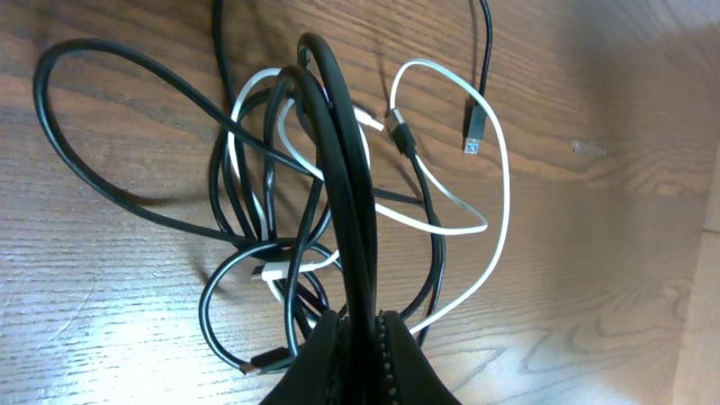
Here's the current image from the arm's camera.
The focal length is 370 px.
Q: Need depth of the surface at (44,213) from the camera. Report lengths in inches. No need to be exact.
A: Along the camera's viewing axis, the surface at (44,213) is 7 inches out.
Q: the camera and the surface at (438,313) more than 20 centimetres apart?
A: Yes.
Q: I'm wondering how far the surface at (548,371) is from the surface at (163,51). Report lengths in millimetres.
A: distance from the surface at (163,51) to the surface at (548,371) is roughly 513 millimetres
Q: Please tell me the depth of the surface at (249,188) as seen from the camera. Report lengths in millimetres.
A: The surface at (249,188) lies at roughly 211 millimetres from the camera.
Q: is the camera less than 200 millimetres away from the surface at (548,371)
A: No.
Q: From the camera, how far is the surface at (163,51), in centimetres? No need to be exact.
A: Looking through the camera, the surface at (163,51) is about 18 centimetres away.
